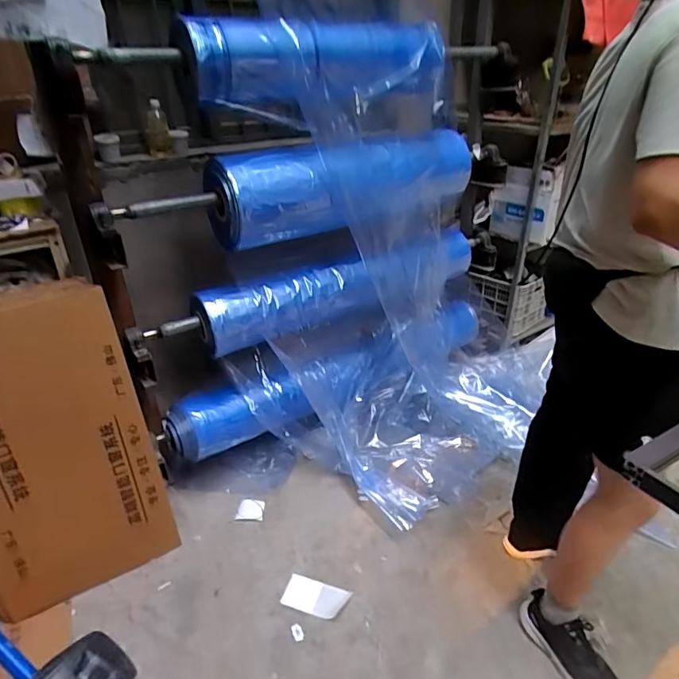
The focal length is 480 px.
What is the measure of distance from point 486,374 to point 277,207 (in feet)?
4.664

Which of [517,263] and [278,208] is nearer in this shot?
[278,208]

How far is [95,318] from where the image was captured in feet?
4.444

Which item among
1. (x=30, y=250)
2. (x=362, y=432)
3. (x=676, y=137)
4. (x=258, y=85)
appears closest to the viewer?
(x=676, y=137)

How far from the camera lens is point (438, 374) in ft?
7.032

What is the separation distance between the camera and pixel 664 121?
77.2 cm

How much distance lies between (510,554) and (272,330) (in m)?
1.106

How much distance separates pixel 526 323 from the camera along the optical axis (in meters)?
2.662

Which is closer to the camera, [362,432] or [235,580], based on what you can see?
[235,580]

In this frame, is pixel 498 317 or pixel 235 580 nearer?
pixel 235 580

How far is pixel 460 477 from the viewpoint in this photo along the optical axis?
71.24 inches

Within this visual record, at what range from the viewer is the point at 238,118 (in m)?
1.922

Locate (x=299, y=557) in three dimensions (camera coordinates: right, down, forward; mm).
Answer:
(-130, 708, 1568)

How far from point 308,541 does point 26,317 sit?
1084 mm

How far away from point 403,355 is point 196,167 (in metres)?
1.157

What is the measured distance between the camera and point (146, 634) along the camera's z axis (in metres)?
1.363

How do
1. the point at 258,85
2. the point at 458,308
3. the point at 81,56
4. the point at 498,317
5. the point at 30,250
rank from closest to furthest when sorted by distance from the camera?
the point at 81,56 < the point at 30,250 < the point at 258,85 < the point at 458,308 < the point at 498,317

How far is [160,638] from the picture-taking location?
135.4 centimetres

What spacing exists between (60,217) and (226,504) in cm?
110.3

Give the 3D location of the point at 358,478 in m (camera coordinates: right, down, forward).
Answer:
(0.073, 0.520, 1.813)

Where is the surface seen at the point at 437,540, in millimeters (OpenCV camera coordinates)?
(343, 700, 1688)

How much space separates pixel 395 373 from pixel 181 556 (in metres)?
1.136

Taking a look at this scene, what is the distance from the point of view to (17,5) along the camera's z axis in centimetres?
113.5
